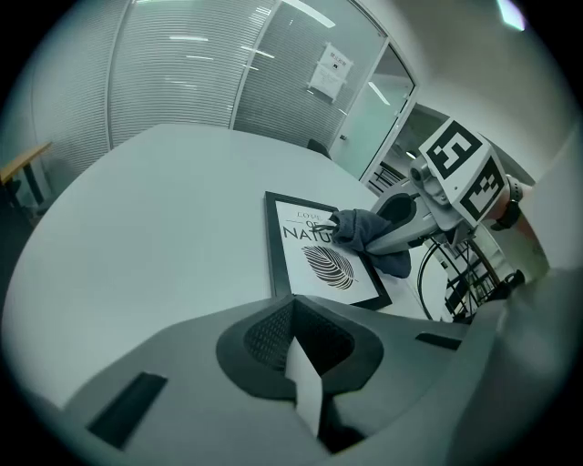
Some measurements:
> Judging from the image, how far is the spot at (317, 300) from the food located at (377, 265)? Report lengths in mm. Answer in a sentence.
I don't see any food in this image.
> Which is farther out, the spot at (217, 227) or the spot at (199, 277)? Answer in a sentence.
Of the spot at (217, 227) and the spot at (199, 277), the one farther from the camera is the spot at (217, 227).
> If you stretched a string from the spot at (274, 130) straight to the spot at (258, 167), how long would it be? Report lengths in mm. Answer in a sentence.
Measured in 3D, the distance from the spot at (274, 130) to the spot at (258, 167) is 1140mm.
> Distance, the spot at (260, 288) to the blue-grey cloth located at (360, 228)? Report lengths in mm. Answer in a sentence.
Going straight from the spot at (260, 288) to the blue-grey cloth located at (360, 228) covers 135mm.
